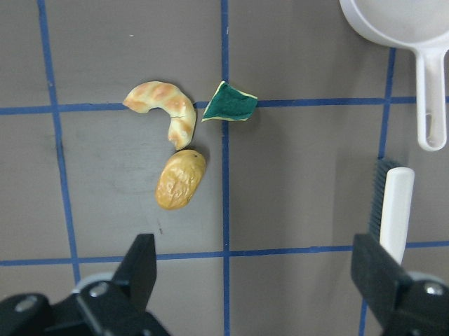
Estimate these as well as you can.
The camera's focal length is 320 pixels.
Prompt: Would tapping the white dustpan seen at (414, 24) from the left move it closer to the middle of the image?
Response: No.

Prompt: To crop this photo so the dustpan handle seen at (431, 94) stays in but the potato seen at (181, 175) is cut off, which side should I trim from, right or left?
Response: Left.

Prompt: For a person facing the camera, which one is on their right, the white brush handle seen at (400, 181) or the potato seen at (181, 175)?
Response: The potato.

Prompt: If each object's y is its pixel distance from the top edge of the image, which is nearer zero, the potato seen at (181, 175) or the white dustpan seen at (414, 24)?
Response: The white dustpan.

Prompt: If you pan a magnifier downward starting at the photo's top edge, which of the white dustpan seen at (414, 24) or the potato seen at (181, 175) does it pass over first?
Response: The white dustpan.

